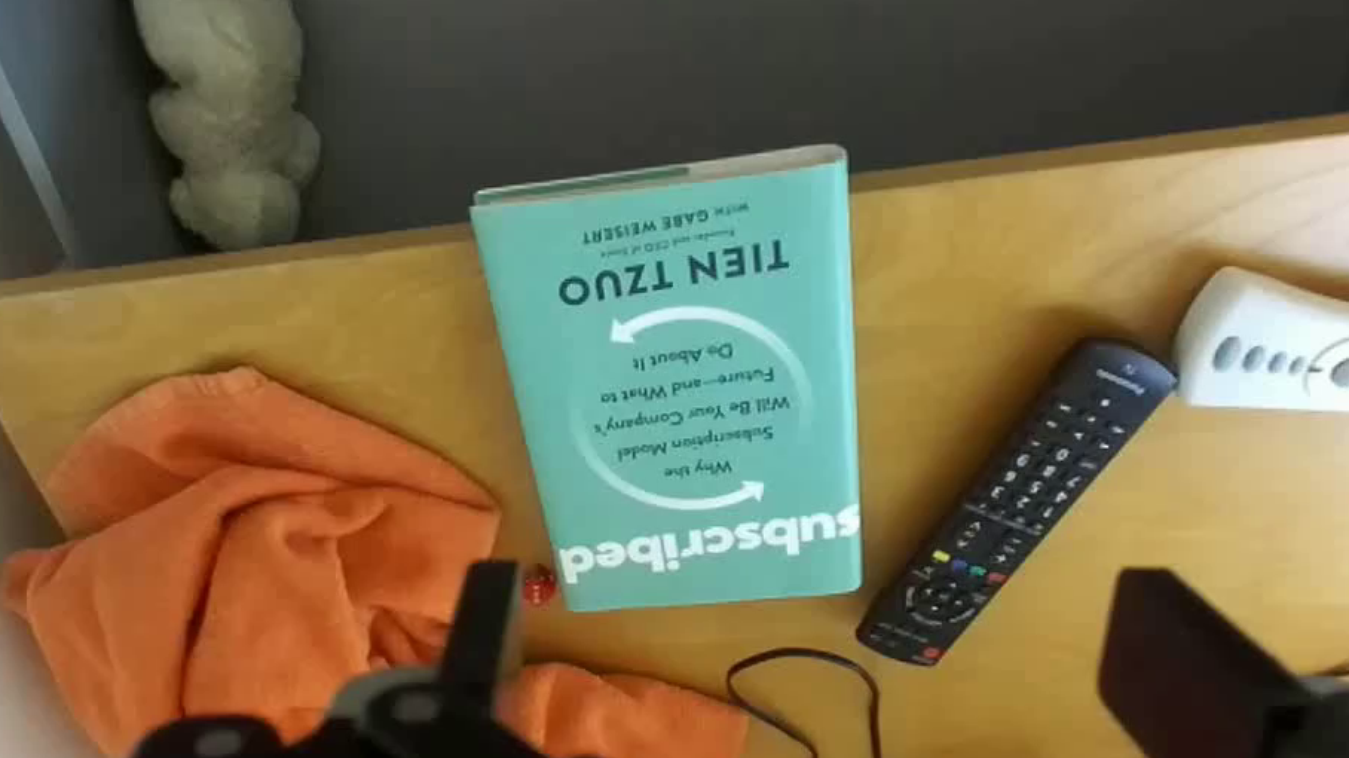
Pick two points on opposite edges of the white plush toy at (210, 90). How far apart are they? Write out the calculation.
Actual size ≈ 9.6 cm
Endpoints: (147, 106), (302, 69)
Apparent size = √((302 − 147)² + (106 − 69)²) = 159 px
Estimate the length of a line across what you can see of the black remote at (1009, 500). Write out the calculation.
Actual size ≈ 4.6 cm
Endpoints: (979, 474), (1048, 534)
Apparent size = √((1048 − 979)² + (534 − 474)²) = 91 px
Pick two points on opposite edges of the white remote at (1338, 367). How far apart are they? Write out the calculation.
Actual size ≈ 5.1 cm
Endpoints: (1336, 414), (1341, 301)
Apparent size = √((1341 − 1336)² + (414 − 301)²) = 113 px
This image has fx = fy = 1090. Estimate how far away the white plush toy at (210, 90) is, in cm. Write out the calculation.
Distance from the camera = focal length × actual size ÷ apparent size = 1090 × 9.6 ÷ 159 = 65.8 cm
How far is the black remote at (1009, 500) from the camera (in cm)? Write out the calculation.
Distance from the camera = focal length × actual size ÷ apparent size = 1090 × 4.6 ÷ 91 = 55.1 cm
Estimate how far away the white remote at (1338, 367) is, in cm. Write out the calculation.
Distance from the camera = focal length × actual size ÷ apparent size = 1090 × 5.1 ÷ 113 = 49.2 cm
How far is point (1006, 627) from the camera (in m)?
0.615
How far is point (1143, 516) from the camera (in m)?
0.559
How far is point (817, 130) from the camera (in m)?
0.688
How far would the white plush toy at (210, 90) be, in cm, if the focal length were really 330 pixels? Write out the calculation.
Distance from the camera = focal length × actual size ÷ apparent size = 330 × 9.6 ÷ 159 = 19.9 cm
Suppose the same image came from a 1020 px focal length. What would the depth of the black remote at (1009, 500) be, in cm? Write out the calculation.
Distance from the camera = focal length × actual size ÷ apparent size = 1020 × 4.6 ÷ 91 = 51.6 cm
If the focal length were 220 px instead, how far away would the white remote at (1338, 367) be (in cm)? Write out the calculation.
Distance from the camera = focal length × actual size ÷ apparent size = 220 × 5.1 ÷ 113 = 9.9 cm
